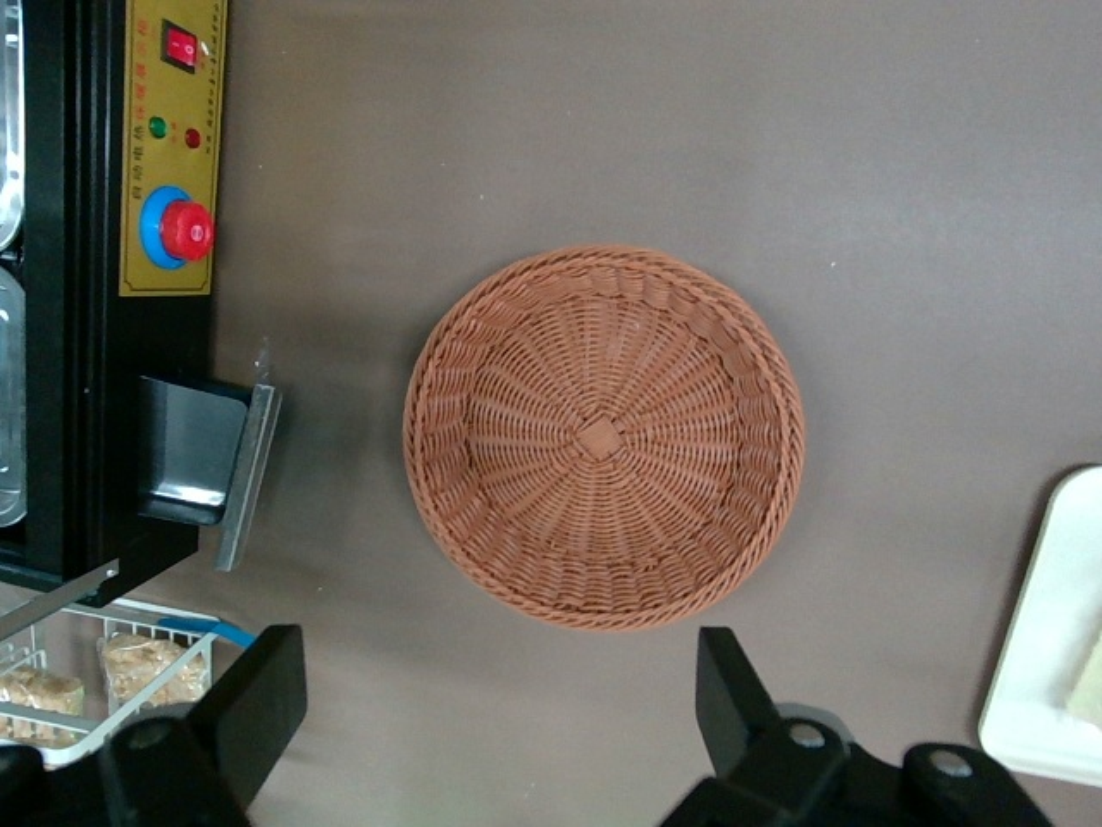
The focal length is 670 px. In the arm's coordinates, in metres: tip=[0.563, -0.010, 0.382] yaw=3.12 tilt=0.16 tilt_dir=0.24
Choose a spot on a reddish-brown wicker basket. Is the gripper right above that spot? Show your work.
Reddish-brown wicker basket: at (606, 417)
Spot straight below the gripper: (611, 393)
Error right in the image ≈ -0.004 m
Error up in the image ≈ -0.020 m
Image right, in the arm's axes = (cos(yaw), sin(yaw)) = (cos(3.12), sin(3.12)) = (-1.000, 0.022)
Image up, in the arm's axes = (-sin(yaw), cos(yaw)) = (-0.022, -1.000)
Move = error right * image right + error up * image up = -0.004 * (-1.000, 0.022) + (-0.020) * (-0.022, -1.000) = (0.004, 0.020) m
New position = tip + move = (0.563, -0.010) + (0.004, 0.020) = (0.567, 0.010) m
Length of the move = sqrt(0.004^2 + 0.020^2) = 0.02040 m
Lined up (within 0.02 m)? 0.02040 >= 0.02, so no
